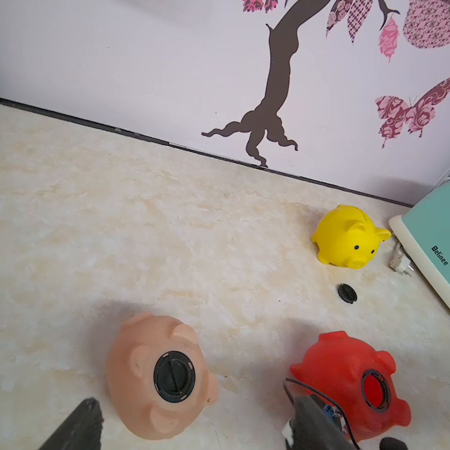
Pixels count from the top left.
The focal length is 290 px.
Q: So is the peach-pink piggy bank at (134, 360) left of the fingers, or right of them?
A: Left.
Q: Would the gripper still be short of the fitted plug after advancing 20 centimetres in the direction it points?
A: No.
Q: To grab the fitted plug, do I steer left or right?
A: Left.
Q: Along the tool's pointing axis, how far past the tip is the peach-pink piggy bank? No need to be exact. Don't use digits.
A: Thirteen centimetres.
